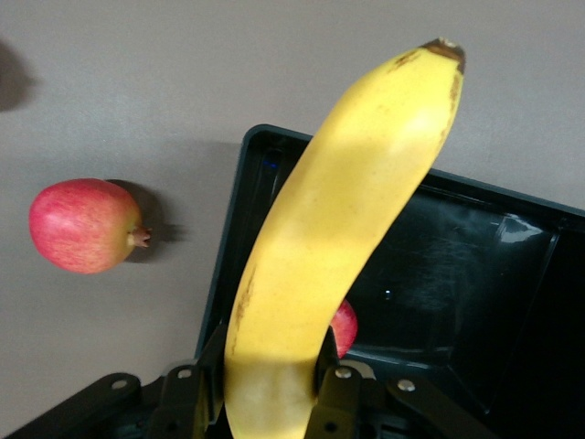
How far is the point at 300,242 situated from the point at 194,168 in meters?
0.235

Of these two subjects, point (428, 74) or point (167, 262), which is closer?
point (428, 74)

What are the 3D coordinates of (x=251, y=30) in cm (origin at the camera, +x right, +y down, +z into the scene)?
(-3.7, -16.4, 30.0)

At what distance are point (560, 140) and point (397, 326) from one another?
23.6 centimetres

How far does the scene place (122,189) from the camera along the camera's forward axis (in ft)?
0.953

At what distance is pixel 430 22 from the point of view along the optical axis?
30.5 centimetres

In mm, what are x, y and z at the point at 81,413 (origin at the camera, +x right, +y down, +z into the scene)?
(-58, 52, 95)

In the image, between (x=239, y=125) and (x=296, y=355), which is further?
(x=239, y=125)

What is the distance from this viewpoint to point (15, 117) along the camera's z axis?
305 mm

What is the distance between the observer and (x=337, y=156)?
4.10 inches

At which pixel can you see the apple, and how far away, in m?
(345, 327), 0.281 m

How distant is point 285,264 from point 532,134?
0.325m

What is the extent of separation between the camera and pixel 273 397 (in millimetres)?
129

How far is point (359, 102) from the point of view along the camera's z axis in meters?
0.103

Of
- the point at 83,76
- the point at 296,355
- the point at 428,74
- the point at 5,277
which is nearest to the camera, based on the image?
the point at 428,74

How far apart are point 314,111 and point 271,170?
0.215 feet

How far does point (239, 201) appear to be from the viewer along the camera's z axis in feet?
0.794

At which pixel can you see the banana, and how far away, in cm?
(347, 210), 10.7 cm

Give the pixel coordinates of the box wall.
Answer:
(228, 275)

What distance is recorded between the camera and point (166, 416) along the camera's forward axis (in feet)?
0.291
